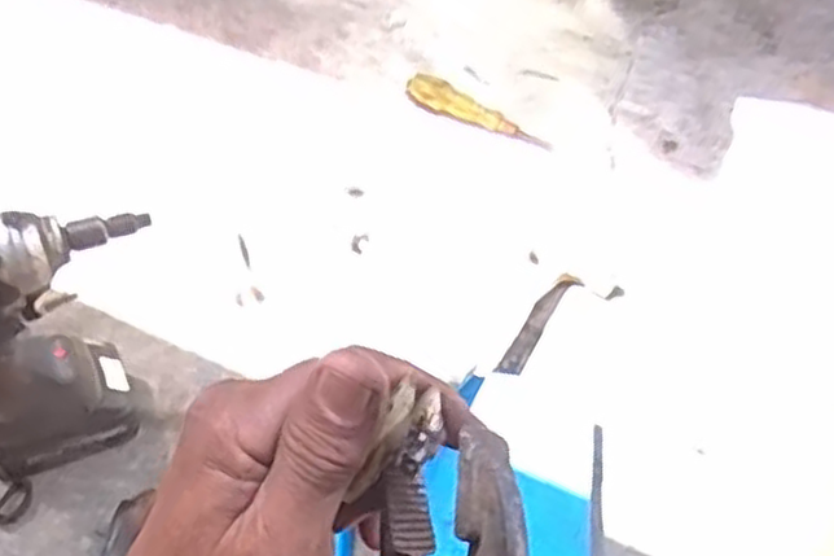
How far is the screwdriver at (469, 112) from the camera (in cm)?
92.1
